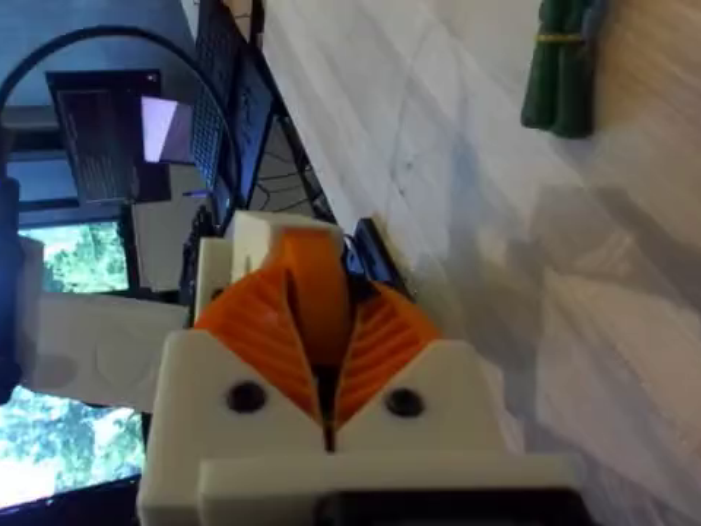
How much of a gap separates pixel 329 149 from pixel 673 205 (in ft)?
1.356

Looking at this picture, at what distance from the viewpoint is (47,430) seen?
3.281 meters

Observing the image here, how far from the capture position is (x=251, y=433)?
127mm

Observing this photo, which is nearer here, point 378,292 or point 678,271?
point 378,292

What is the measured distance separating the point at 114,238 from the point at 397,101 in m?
3.692

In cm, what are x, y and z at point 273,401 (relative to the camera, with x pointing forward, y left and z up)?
(13.7, 2.0, -3.6)

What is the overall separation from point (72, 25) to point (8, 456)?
8.448 feet

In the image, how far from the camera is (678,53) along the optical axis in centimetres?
22.3

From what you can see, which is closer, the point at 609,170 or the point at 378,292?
the point at 378,292

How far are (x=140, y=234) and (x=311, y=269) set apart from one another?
113.44 inches

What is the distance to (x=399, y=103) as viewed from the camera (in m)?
0.440

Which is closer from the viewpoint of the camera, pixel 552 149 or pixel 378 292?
pixel 378 292

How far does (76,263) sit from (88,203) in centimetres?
170.1

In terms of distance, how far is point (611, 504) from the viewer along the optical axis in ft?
0.940

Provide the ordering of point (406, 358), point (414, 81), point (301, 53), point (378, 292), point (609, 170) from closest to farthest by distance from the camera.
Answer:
point (406, 358) → point (378, 292) → point (609, 170) → point (414, 81) → point (301, 53)

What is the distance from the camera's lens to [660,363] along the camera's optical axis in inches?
9.77

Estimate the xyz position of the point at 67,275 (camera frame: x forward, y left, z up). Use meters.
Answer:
(3.578, 1.952, -0.086)

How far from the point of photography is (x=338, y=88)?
1.824ft

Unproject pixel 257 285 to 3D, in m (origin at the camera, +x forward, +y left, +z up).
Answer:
(0.176, 0.031, -0.007)

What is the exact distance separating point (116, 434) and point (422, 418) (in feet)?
12.531

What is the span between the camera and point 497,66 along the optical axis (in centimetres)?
32.4

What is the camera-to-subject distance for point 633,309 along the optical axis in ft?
0.848

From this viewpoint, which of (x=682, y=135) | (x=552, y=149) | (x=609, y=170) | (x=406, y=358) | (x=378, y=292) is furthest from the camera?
(x=552, y=149)
